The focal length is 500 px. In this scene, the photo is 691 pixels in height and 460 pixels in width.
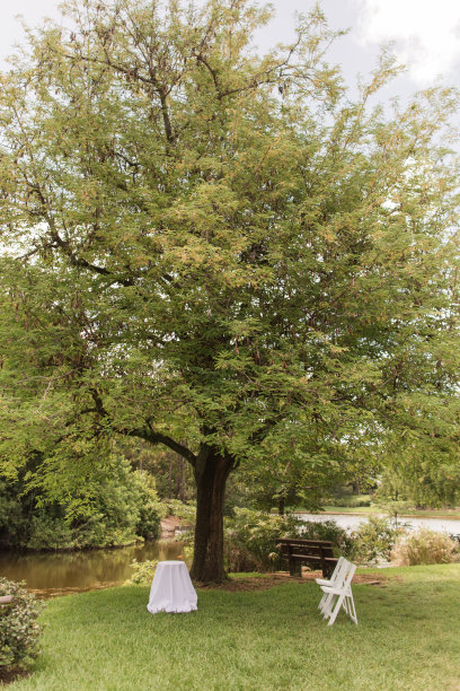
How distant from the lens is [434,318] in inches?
359

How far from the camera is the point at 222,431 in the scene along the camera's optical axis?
780cm

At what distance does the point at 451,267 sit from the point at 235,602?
726cm

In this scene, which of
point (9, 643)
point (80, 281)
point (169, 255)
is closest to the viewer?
point (9, 643)

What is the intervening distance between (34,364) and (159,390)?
224cm

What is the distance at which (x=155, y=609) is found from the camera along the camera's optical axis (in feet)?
27.3

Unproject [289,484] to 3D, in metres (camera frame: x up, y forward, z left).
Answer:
(-4.02, 14.38, -1.71)

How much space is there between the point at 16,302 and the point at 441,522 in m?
37.8

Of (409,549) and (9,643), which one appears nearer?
(9,643)

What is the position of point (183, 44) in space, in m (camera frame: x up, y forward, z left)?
(5.98, 9.92, 0.93)

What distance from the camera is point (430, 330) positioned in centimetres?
842

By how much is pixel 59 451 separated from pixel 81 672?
17.7ft

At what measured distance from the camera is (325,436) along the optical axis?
8.23 metres

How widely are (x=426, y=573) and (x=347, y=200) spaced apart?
10103mm

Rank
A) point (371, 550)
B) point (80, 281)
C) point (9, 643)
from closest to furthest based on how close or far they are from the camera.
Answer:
point (9, 643) < point (80, 281) < point (371, 550)

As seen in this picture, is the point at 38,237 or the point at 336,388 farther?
the point at 38,237

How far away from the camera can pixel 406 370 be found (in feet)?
27.5

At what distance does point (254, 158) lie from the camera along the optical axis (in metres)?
8.60

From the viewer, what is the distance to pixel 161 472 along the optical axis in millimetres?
50719

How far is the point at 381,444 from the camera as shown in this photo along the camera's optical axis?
8406 millimetres

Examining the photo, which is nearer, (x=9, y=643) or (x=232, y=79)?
(x=9, y=643)

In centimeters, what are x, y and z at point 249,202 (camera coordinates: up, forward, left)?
(243, 849, -34)

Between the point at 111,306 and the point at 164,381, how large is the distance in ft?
5.72
